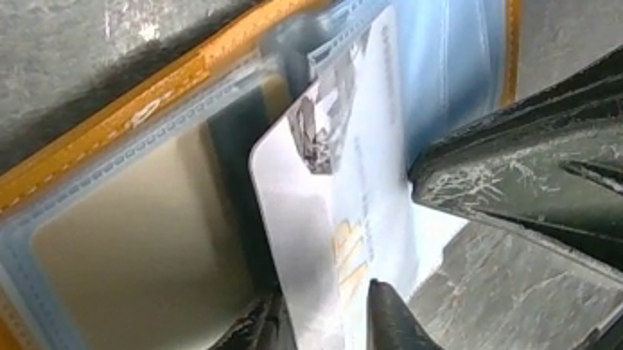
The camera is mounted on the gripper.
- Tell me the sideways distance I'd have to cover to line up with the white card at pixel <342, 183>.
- For the white card at pixel <342, 183>: 0.4 centimeters to the right.
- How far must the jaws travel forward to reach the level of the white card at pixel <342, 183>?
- 2.0 centimeters along the approach axis.
